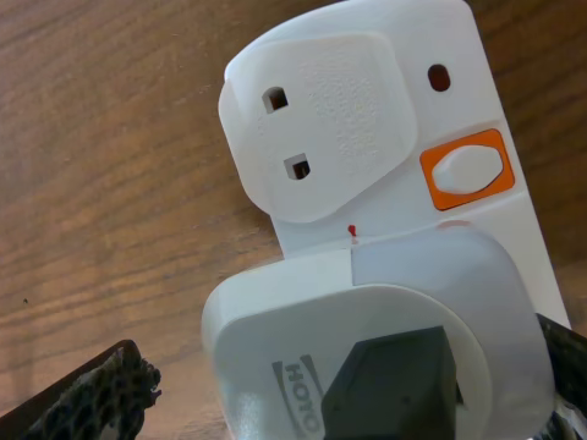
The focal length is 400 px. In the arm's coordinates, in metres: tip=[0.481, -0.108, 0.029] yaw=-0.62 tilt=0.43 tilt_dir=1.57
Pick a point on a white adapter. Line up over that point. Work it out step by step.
White adapter: pixel (369, 139)
Spot straight below the gripper: (311, 363)
Error right in the picture ≈ 0.011 m
Error up in the picture ≈ 0.053 m
Picture right, in the arm's axes = (cos(yaw), sin(yaw)) = (cos(-0.62), sin(-0.62)) = (0.814, -0.581)
Picture up, in the arm's axes = (-sin(yaw), cos(yaw)) = (0.581, 0.814)
Move = error right × picture right + error up × picture up = 0.011 × (0.814, -0.581) + 0.053 × (0.581, 0.814) = (0.040, 0.037) m
Target = tip + move = (0.481, -0.108) + (0.040, 0.037) = (0.521, -0.071) m
Distance to move = √(0.040² + 0.037²) = 0.054 m
Lined up before the move (within 0.02 m)? 0.054 ≥ 0.02, so no
